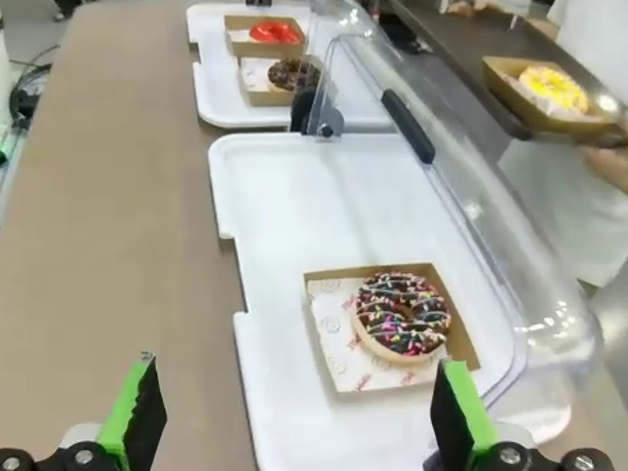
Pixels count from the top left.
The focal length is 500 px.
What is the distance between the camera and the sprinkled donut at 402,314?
Approx. 0.464m
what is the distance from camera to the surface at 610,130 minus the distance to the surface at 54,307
Approx. 0.074m
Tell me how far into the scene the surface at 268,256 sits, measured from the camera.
Approx. 0.523m
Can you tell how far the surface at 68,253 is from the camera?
Approx. 0.489m
